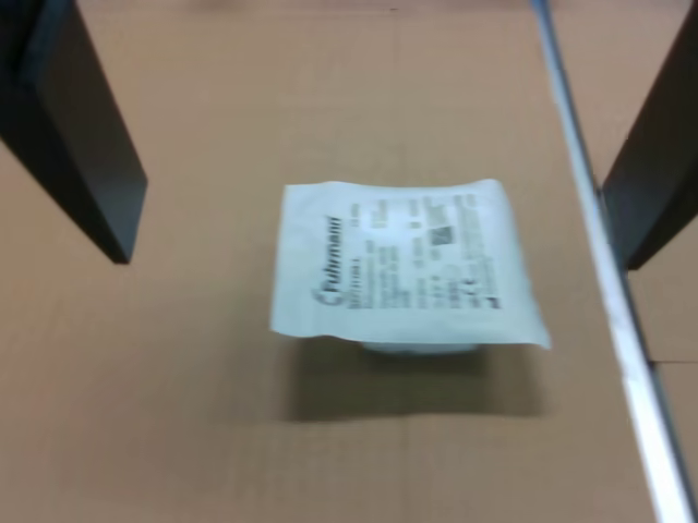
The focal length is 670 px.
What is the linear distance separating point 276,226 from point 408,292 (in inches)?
3.11

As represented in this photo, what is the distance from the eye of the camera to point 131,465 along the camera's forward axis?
22.0cm

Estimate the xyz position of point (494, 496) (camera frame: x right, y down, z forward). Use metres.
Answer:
(0.044, 0.073, 0.208)

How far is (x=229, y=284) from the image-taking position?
26.2 centimetres

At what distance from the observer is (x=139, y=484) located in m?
0.216

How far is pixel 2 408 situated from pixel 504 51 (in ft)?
0.906

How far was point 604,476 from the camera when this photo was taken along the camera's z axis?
21.0cm

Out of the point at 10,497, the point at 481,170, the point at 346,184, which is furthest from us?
the point at 481,170

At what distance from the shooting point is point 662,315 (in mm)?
244

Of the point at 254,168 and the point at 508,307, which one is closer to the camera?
the point at 508,307

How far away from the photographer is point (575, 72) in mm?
333

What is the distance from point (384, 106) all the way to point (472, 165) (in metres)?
0.057

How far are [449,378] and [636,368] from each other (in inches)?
2.49

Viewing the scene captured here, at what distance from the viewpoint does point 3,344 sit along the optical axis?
9.88 inches

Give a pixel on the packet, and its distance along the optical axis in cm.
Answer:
(405, 268), 23.2 cm

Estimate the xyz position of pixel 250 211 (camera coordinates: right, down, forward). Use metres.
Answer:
(-0.043, -0.020, 0.286)

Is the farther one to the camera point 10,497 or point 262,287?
point 262,287

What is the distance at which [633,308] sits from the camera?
0.247 meters
